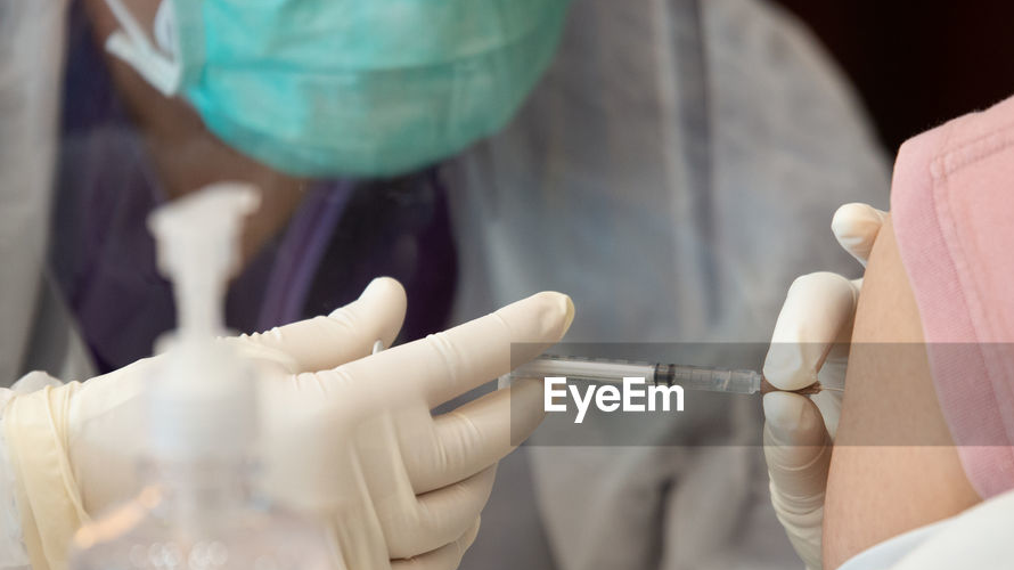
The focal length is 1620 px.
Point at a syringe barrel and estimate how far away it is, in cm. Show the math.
Pixel: (713, 379)
Edges: (661, 373), (759, 383)
Span in the image = sqrt((759 - 661)^2 + (383 - 373)^2) = 99 px
Actual span: about 3.8 cm
Distance from the camera = focal length * actual span / span in the image = 1620 * 3.8 / 99 = 62.2 cm
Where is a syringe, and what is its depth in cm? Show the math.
Pixel: (654, 373)
Edges: (520, 367), (837, 388)
Span in the image = sqrt((837 - 520)^2 + (388 - 367)^2) = 318 px
Actual span: about 12.2 cm
Distance from the camera = focal length * actual span / span in the image = 1620 * 12.2 / 318 = 62.2 cm
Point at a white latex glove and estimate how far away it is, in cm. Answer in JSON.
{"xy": [801, 368], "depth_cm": 59.7}
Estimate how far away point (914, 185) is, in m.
0.494
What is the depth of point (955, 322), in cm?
48.2
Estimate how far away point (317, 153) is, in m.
0.821
